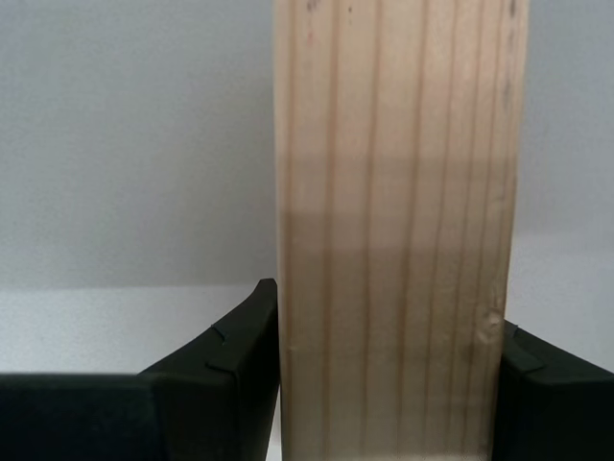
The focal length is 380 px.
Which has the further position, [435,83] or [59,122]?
[59,122]

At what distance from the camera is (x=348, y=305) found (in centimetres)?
6.0

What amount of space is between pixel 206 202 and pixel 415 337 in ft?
0.238

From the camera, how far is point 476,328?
6.3 centimetres

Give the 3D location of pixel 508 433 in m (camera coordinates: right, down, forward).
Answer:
(0.032, 0.033, 0.063)

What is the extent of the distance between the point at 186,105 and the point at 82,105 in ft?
0.089

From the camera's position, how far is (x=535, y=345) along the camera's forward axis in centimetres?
6.8

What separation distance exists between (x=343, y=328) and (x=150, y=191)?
75 mm

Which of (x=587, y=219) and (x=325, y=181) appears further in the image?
(x=587, y=219)

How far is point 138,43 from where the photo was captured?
0.101m

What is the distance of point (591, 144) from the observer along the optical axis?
0.392 ft

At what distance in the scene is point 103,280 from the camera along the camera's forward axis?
0.366ft

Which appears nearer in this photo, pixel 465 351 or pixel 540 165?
pixel 465 351

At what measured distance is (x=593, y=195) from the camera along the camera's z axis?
12.3 centimetres

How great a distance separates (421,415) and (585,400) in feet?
0.087

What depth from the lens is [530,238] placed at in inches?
4.88

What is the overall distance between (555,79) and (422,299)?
95mm

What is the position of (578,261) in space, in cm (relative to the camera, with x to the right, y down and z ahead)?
(8.8, 1.0, 12.8)

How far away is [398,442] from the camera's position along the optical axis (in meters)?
0.067

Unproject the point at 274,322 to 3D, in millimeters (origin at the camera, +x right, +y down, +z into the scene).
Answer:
(-9, 20, 85)
